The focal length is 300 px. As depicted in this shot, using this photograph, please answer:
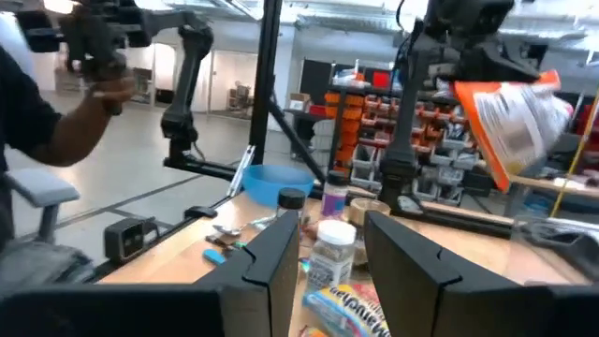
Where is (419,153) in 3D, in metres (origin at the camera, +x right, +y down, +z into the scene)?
(0.873, -0.122, 2.218)

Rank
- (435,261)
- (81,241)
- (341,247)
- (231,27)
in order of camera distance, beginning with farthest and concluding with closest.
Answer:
(231,27), (81,241), (341,247), (435,261)

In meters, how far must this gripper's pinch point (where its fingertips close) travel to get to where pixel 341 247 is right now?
0.254

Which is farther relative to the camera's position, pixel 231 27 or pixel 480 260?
pixel 231 27

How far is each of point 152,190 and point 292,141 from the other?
248.3cm

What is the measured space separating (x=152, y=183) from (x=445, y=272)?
3279mm

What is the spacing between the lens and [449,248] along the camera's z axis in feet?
1.976

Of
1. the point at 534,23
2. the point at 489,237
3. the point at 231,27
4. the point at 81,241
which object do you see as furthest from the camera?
the point at 231,27

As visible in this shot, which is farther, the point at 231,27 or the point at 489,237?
the point at 231,27

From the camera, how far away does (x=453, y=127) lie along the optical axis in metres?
2.104

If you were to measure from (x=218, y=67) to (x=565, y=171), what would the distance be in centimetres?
445.6

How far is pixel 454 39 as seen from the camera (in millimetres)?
420

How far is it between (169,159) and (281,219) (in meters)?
0.856

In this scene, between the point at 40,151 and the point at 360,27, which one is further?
the point at 360,27

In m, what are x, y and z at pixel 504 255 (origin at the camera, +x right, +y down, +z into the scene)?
(0.408, 0.172, 0.603)

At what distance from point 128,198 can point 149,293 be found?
9.601ft

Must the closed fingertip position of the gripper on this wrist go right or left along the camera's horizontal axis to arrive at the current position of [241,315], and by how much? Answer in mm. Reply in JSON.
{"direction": "left", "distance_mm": 19}

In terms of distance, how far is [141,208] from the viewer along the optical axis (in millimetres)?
2479

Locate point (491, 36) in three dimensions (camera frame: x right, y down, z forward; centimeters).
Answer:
(24.7, -17.2, 38.8)

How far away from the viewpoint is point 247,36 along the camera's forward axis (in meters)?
4.823

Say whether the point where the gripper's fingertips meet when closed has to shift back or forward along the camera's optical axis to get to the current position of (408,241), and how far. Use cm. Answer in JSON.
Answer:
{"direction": "back", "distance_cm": 3.1}

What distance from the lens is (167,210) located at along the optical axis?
251.1 cm

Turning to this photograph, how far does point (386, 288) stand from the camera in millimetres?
85

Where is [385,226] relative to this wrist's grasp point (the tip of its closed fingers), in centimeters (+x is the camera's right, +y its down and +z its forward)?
(1.4, -0.2, -2.0)

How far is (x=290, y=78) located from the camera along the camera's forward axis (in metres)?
4.861

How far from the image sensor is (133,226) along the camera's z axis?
414 millimetres
